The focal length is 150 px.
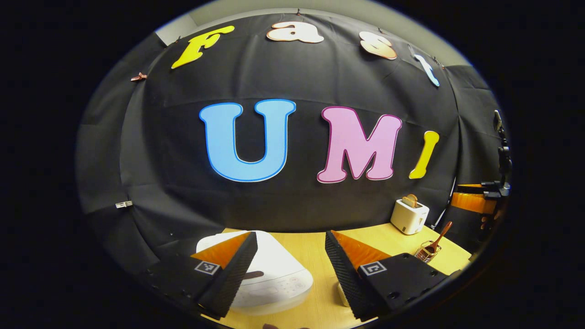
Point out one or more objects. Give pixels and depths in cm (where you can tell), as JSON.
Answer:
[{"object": "pale wooden counter", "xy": [316, 247], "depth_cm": 57.1}, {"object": "white rice cooker", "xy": [270, 272]}, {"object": "wooden spoon", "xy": [440, 235]}, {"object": "chopstick holder", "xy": [426, 253]}, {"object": "toaster", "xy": [410, 215], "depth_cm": 51.0}]

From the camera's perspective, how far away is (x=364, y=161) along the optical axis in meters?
0.503

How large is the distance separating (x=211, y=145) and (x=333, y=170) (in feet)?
1.467

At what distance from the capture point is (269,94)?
16.41 inches

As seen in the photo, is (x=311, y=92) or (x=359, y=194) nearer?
(x=311, y=92)

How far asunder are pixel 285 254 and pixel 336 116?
1.682ft

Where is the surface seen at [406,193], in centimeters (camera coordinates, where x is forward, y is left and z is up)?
(58.6, -59.4, -14.7)

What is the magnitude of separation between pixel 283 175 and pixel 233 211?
0.944 ft

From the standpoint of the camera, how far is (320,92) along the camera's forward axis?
0.422 metres

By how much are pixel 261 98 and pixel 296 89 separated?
4.78 inches

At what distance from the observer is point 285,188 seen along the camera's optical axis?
1.747 feet

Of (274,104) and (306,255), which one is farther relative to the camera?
(306,255)

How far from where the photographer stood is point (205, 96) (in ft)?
1.289

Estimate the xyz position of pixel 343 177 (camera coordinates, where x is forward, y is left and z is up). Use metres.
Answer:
(0.526, -0.193, -0.038)

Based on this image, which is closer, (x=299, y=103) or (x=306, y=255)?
(x=299, y=103)

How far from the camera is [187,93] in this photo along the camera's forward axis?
37.4 centimetres

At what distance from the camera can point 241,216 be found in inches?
22.81

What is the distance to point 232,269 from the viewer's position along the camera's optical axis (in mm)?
66
